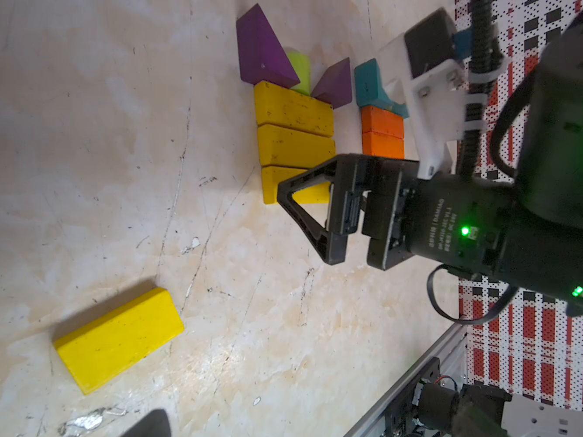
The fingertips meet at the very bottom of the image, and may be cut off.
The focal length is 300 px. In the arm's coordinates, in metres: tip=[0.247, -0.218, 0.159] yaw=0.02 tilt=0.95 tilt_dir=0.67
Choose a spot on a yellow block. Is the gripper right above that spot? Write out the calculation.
Yellow block: pixel (99, 350)
Where the gripper would land: (154, 353)
Offset right in the image ≈ -0.029 m
Offset up in the image ≈ 0.008 m
Image right, in the arm's axes = (cos(yaw), sin(yaw)) = (cos(0.02), sin(0.02)) = (1.000, 0.020)
Image up, in the arm's axes = (-sin(yaw), cos(yaw)) = (-0.020, 1.000)
Move = offset right · image right + offset up · image up = -0.029 · (1.000, 0.020) + 0.008 · (-0.020, 1.000) = (-0.029, 0.007) m
New position = tip + move = (0.247, -0.218) + (-0.029, 0.007) = (0.218, -0.211) m
Length of the move = √((-0.029)² + 0.007²) = 0.030 m
Lined up (within 0.02 m)? 0.030 ≥ 0.02, so no
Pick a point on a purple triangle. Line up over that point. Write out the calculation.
Purple triangle: pixel (262, 57)
Where the gripper would land: (154, 353)
Offset right in the image ≈ 0.062 m
Offset up in the image ≈ 0.199 m
Image right, in the arm's axes = (cos(yaw), sin(yaw)) = (cos(0.02), sin(0.02)) = (1.000, 0.020)
Image up, in the arm's axes = (-sin(yaw), cos(yaw)) = (-0.020, 1.000)
Move = offset right · image right + offset up · image up = 0.062 · (1.000, 0.020) + 0.199 · (-0.020, 1.000) = (0.058, 0.200) m
New position = tip + move = (0.247, -0.218) + (0.058, 0.200) = (0.305, -0.018) m
Length of the move = √(0.058² + 0.200²) = 0.208 m
Lined up before the move (within 0.02 m)? 0.208 ≥ 0.02, so no
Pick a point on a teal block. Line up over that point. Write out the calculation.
Teal block: pixel (370, 91)
Where the gripper would land: (154, 353)
Offset right in the image ≈ 0.222 m
Offset up in the image ≈ 0.244 m
Image right, in the arm's axes = (cos(yaw), sin(yaw)) = (cos(0.02), sin(0.02)) = (1.000, 0.020)
Image up, in the arm's axes = (-sin(yaw), cos(yaw)) = (-0.020, 1.000)
Move = offset right · image right + offset up · image up = 0.222 · (1.000, 0.020) + 0.244 · (-0.020, 1.000) = (0.217, 0.248) m
New position = tip + move = (0.247, -0.218) + (0.217, 0.248) = (0.464, 0.030) m
Length of the move = √(0.217² + 0.248²) = 0.330 m
Lined up before the move (within 0.02 m)? 0.330 ≥ 0.02, so no
